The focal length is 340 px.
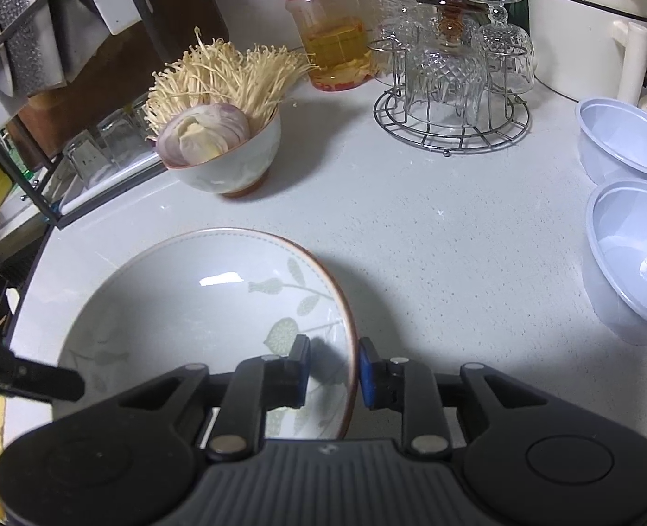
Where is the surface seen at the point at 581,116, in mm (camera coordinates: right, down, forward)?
(227, -130, 220)

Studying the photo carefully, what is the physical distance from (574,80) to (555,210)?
0.701 feet

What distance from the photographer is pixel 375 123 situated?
34.6 cm

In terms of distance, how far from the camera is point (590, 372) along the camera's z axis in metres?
0.149

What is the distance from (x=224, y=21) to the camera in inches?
15.68

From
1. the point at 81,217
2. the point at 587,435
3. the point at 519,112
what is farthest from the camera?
the point at 81,217

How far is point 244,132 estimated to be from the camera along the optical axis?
9.97 inches

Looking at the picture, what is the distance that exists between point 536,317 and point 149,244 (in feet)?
1.131

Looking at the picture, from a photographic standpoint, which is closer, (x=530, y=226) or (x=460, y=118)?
(x=530, y=226)

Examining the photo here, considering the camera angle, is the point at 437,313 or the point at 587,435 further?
the point at 437,313

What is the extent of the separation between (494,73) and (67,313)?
49.6 centimetres

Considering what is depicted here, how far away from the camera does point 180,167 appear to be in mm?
265

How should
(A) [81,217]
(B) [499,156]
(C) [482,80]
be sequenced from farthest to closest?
(A) [81,217]
(B) [499,156]
(C) [482,80]

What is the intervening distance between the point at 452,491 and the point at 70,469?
6.5 cm

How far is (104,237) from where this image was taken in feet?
1.181

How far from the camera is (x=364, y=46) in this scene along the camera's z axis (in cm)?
38.8

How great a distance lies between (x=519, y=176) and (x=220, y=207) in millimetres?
278

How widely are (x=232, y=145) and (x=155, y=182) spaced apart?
8.05 inches

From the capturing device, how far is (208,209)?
1.077 feet

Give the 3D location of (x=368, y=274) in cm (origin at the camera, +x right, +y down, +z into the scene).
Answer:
(3.0, 0.8, 23.3)

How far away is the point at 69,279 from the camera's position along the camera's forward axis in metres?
0.334

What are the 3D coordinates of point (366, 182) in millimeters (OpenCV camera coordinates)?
(37, -70, 291)

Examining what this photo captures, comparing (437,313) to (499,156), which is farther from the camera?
(499,156)
